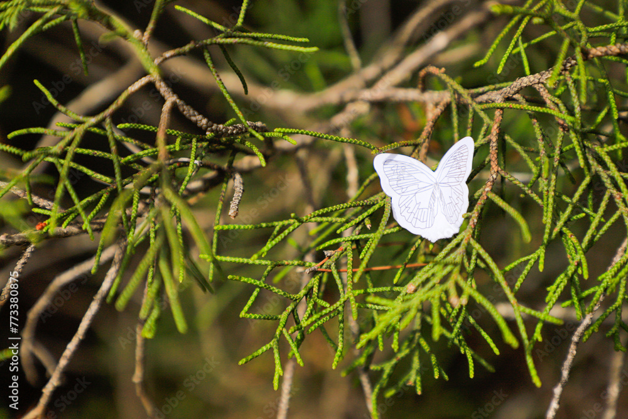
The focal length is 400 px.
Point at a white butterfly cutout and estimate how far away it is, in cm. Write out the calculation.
Position in the image: (428, 190)
Edge pixels: (382, 188), (468, 191)
Apparent span = sqrt((468 - 382)^2 + (191 - 188)^2) = 86 px
True span: about 4.2 cm
Distance = focal length * true span / apparent span = 400 * 4.2 / 86 = 19.5 cm
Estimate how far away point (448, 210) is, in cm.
18.9
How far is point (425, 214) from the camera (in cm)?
19.5
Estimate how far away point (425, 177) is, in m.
0.203
